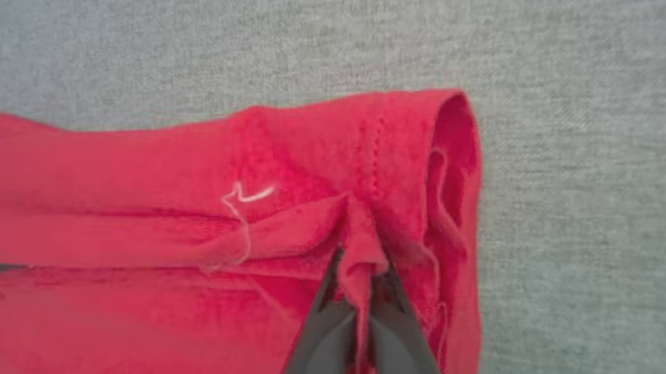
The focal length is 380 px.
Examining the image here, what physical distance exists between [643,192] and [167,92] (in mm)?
146

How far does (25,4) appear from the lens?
18.1 centimetres

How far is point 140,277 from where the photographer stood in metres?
0.14

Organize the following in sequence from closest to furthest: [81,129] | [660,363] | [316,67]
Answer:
1. [660,363]
2. [316,67]
3. [81,129]

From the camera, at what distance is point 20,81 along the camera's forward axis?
0.18 meters

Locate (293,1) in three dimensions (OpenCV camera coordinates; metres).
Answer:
(-0.012, -0.057, 0.122)

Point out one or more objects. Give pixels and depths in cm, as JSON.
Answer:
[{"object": "hem", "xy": [446, 175], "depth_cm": 9.7}]

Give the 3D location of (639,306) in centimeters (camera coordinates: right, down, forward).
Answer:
(7.1, 2.8, 8.2)

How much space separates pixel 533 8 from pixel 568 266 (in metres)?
0.06

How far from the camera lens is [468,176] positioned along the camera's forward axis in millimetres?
95

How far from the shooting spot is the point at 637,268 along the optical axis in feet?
0.27

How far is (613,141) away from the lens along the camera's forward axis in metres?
0.09

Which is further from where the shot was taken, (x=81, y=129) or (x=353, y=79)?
(x=81, y=129)

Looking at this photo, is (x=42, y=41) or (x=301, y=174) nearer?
(x=301, y=174)

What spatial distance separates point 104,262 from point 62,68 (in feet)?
0.29

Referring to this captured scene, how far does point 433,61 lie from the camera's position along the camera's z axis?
0.339 feet

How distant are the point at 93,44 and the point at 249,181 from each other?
10.0 centimetres

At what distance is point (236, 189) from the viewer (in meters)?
0.12
